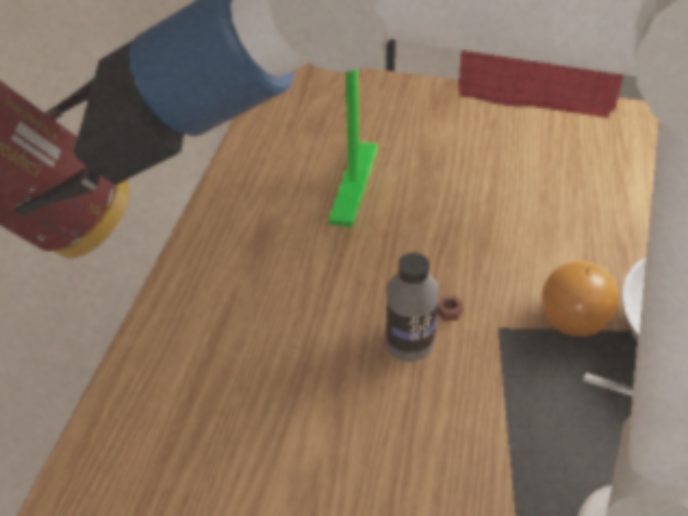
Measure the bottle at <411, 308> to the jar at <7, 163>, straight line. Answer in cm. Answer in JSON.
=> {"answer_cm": 36.2}
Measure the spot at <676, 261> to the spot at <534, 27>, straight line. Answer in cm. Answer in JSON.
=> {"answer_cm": 14.0}
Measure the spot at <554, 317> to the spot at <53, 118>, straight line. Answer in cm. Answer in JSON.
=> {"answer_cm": 49.6}
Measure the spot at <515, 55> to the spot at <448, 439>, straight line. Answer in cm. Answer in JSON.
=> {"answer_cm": 43.8}
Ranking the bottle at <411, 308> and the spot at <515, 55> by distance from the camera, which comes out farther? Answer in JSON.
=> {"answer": "bottle at <411, 308>"}
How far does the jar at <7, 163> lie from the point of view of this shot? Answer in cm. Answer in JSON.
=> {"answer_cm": 55.8}
